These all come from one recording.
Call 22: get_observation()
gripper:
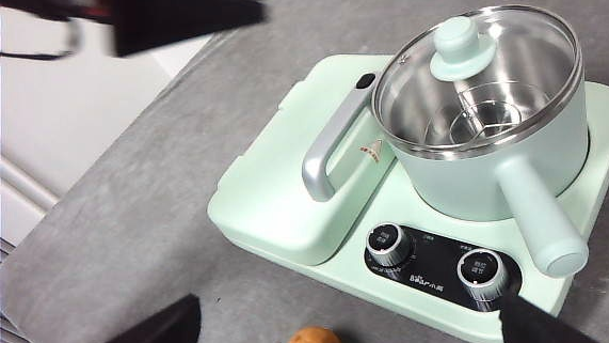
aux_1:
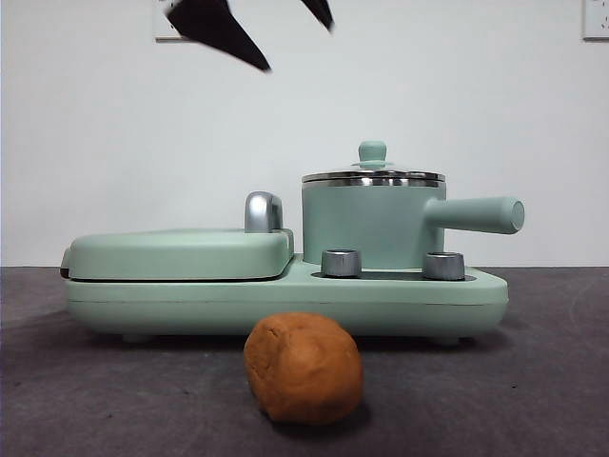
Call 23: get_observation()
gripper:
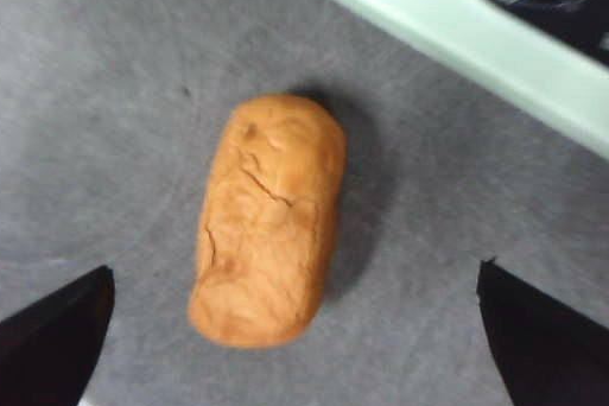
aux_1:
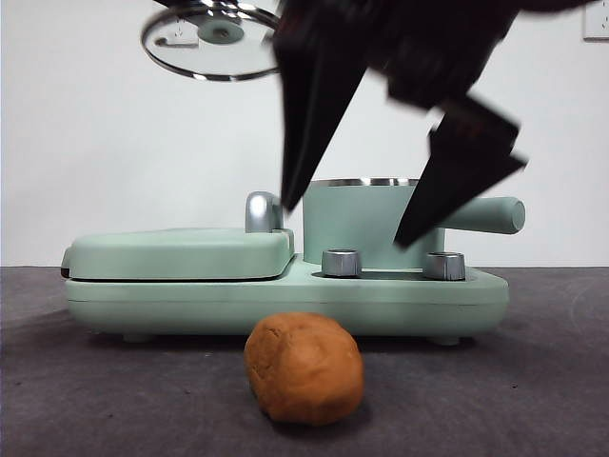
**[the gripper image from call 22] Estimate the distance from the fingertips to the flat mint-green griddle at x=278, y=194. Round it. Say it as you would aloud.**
thirty-five centimetres

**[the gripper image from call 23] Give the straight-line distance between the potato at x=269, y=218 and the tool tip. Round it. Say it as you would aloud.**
six centimetres

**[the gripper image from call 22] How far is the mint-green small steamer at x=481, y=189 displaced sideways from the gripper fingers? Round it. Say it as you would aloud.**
ten centimetres right

